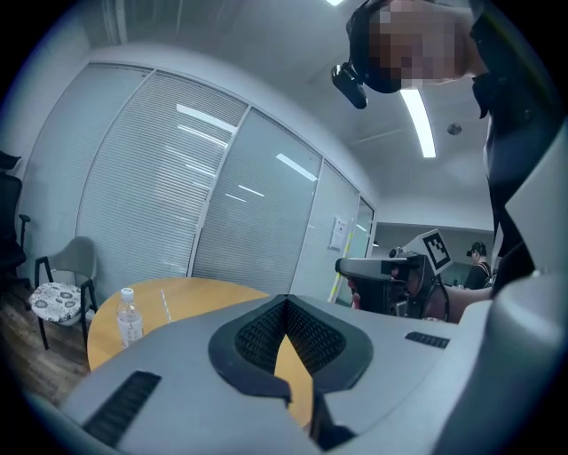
Find the distance between the spot at (305,103) and the spot at (251,290). Use mm.
2349mm
please estimate depth for the spot at (305,103)
Use mm.
1474mm
Is the spot at (245,189) at less than 900mm from the camera?
nope
How far back from the lens is the spot at (228,277) (mm)?
1131mm
